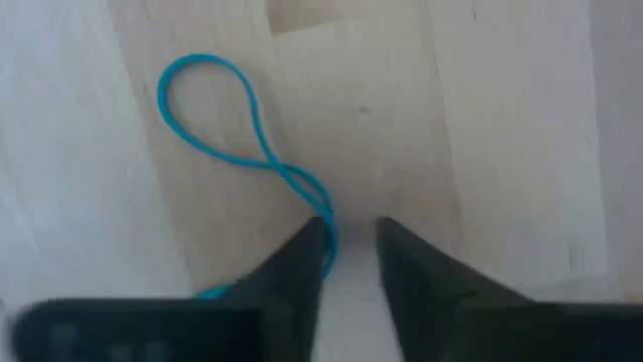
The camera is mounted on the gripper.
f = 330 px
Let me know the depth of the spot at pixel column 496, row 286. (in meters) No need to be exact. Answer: Approx. 0.06m.
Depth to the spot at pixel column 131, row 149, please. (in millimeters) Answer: Approx. 90mm.
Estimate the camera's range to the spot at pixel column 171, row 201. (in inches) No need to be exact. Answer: Approx. 4in.
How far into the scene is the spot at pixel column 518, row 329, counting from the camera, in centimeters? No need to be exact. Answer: Approx. 4cm.
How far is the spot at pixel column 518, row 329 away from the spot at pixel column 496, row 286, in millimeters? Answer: Approx. 23mm.
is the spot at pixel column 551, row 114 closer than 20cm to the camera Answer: Yes.
